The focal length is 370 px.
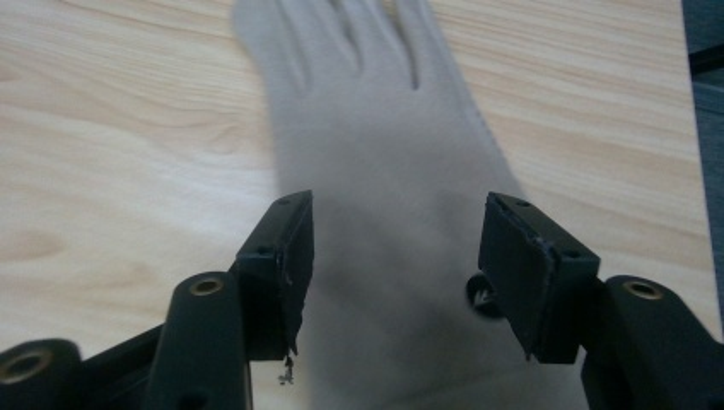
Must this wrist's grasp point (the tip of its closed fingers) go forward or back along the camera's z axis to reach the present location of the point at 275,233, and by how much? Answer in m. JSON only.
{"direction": "back", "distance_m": 0.035}

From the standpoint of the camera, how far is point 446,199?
0.13 m

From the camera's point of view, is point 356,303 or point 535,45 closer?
point 356,303

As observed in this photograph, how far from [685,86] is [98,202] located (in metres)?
0.26

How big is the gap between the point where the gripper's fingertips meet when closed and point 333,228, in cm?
2.3

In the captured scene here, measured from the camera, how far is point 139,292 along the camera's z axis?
12.5 centimetres

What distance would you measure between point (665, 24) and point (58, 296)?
0.955ft

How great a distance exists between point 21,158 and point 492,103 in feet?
0.64

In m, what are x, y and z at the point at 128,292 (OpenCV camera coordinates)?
(-0.079, 0.030, 0.125)

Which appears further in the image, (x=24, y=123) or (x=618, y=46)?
(x=618, y=46)

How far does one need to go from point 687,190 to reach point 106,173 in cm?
22.9

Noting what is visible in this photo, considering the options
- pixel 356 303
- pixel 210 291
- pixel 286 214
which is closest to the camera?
pixel 210 291

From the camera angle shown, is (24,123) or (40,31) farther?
(40,31)

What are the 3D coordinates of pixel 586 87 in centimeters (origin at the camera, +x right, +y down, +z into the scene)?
(10.3, -5.3, 16.8)

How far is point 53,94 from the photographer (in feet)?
0.53

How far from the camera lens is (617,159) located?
15.2 centimetres

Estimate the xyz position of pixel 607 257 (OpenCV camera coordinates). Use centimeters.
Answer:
(8.9, 1.9, 13.4)

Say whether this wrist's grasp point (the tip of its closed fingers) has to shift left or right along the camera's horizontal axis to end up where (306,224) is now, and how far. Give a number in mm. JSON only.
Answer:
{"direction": "left", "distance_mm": 22}

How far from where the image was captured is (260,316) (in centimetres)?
7.2

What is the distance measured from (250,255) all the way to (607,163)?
0.488ft

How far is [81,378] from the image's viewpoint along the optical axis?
0.172 ft

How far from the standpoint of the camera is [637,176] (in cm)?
14.9

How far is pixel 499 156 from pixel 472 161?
1.6 centimetres

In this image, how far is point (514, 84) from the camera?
168mm

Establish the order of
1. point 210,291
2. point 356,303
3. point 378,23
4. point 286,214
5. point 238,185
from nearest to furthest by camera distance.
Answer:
1. point 210,291
2. point 286,214
3. point 356,303
4. point 238,185
5. point 378,23

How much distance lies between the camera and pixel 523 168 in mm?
149

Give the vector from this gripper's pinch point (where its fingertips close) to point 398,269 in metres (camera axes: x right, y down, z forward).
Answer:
(0.003, 0.013, 0.003)
